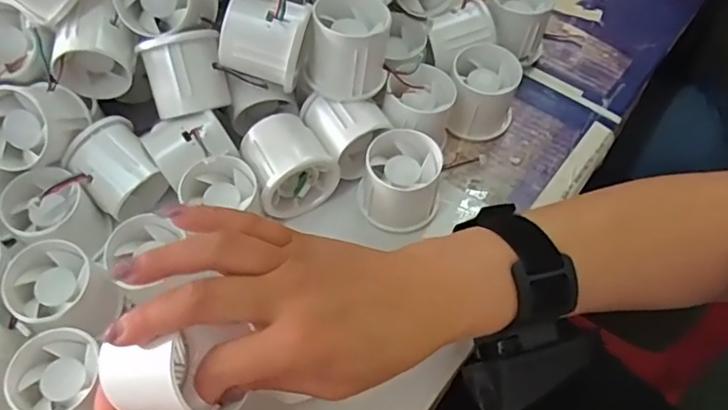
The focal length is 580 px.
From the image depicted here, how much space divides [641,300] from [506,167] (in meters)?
0.152

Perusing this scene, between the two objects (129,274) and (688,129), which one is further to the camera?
(688,129)

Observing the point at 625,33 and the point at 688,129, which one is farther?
the point at 688,129

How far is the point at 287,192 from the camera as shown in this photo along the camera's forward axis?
1.330 feet

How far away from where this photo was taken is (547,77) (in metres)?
0.500

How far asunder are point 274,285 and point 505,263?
0.380ft

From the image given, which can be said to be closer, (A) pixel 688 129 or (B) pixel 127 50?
(B) pixel 127 50

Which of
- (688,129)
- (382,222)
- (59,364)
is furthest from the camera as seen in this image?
(688,129)

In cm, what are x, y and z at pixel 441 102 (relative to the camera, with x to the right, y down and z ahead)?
(5.6, -7.3, 42.5)

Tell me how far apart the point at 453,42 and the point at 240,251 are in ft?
0.876

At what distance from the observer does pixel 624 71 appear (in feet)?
1.672

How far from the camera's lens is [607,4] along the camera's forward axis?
1.826 ft

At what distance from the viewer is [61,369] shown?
31.7 cm

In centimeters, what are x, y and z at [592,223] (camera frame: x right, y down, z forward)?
(12.6, 1.1, 32.9)

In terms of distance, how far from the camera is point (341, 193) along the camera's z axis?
0.422m

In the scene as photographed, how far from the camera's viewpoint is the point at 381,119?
1.321ft

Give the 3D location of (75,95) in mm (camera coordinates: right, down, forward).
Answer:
(-197, -74, 391)

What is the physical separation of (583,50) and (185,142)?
1.133ft

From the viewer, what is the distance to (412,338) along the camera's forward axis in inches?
10.56

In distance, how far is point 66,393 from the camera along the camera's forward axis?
31.1 cm

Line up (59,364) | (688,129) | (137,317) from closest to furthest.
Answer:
1. (137,317)
2. (59,364)
3. (688,129)

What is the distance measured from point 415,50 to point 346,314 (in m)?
0.269

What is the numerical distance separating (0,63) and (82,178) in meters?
0.099
